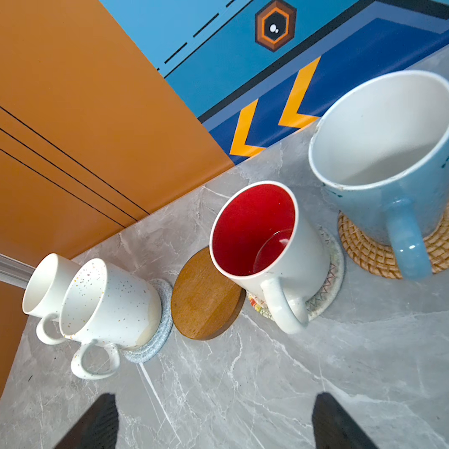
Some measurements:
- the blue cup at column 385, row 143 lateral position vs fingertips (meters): 0.13 to the right
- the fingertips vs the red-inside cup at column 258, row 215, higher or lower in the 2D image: lower
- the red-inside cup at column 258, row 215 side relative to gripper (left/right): right
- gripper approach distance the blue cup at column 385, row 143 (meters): 0.16
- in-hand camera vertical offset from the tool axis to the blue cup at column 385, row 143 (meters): 0.06 up
